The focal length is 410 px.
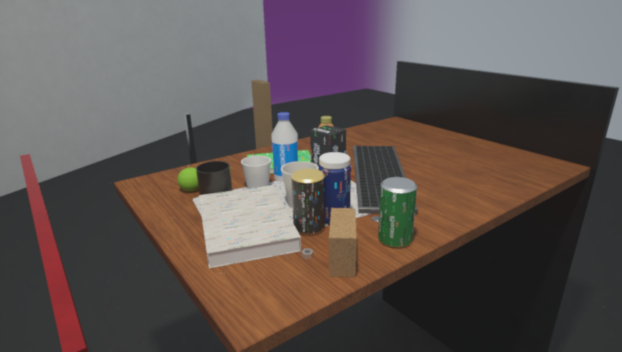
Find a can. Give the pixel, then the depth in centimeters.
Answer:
(397, 212), 74.8 centimeters

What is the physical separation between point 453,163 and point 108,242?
2.250 metres

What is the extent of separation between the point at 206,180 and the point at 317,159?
30.6 centimetres

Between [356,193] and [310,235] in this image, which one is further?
[356,193]

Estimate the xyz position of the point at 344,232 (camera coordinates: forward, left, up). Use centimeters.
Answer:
(68.7, -5.6, -9.4)

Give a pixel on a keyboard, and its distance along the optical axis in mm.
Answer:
(373, 173), 1080 mm

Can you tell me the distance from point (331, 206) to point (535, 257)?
86.7 cm

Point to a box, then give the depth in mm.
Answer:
(342, 243), 674 mm

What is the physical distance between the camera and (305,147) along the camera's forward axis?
133.7cm

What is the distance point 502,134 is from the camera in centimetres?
132.3

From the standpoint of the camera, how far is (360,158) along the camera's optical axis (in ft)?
3.885

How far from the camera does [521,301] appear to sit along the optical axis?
1.414 m

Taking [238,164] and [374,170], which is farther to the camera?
[238,164]

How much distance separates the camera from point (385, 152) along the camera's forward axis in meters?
1.233

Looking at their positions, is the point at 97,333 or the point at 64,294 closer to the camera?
the point at 64,294

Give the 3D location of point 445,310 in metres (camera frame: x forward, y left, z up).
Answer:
(1.717, -0.563, -0.563)

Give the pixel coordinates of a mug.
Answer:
[213,179]

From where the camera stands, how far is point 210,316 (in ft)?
2.040

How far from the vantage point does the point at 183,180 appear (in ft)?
3.298

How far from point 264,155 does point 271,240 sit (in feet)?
1.703

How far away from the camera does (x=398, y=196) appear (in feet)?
2.414
